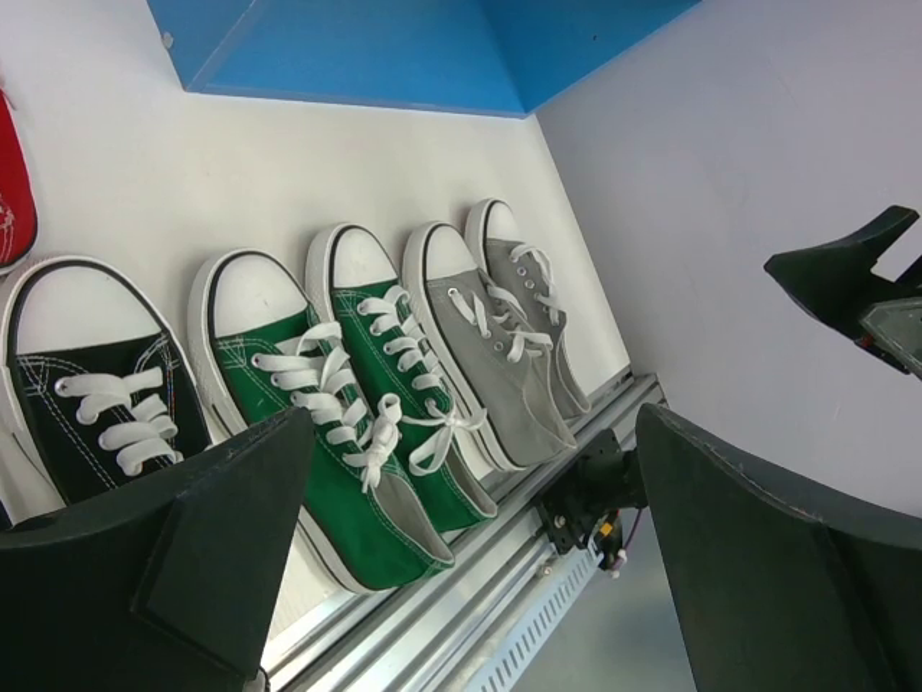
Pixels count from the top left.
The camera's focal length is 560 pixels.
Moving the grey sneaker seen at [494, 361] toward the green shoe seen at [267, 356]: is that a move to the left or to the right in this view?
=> Left.
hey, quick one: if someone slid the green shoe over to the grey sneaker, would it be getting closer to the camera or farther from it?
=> Farther.
